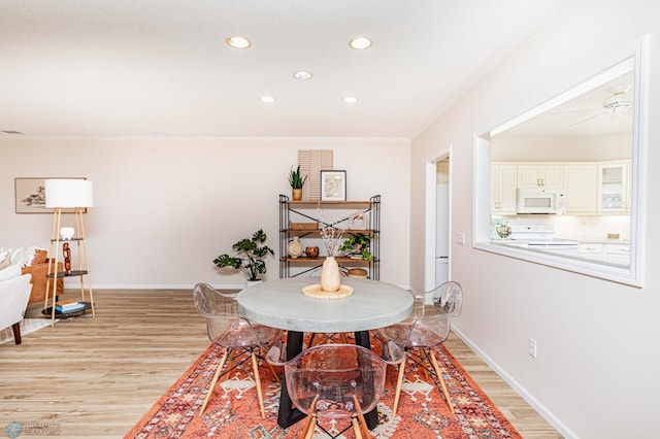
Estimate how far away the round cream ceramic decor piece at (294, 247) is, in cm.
521.9
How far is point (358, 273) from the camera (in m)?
4.973
